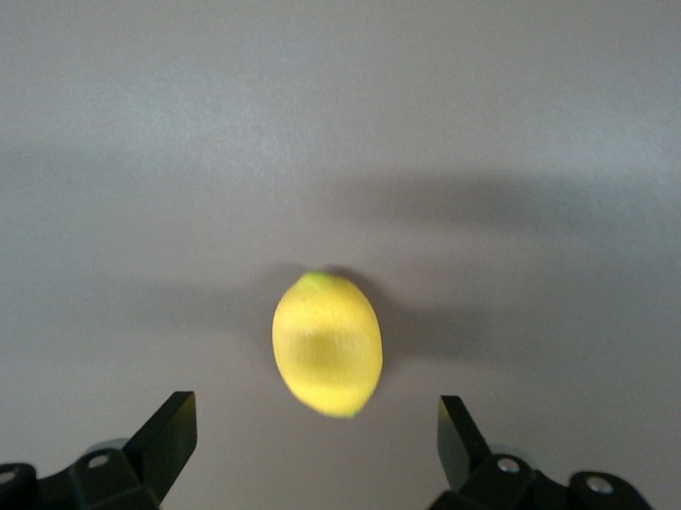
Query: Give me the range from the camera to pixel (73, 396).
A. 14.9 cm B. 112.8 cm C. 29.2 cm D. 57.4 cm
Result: C
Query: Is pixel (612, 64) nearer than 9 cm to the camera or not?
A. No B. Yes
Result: A
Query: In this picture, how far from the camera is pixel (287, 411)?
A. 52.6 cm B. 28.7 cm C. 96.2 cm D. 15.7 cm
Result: B
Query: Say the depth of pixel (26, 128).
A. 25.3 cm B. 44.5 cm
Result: A
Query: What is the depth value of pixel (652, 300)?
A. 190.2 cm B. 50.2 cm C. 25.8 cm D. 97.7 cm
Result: C
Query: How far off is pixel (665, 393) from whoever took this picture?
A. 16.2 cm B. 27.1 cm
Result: B
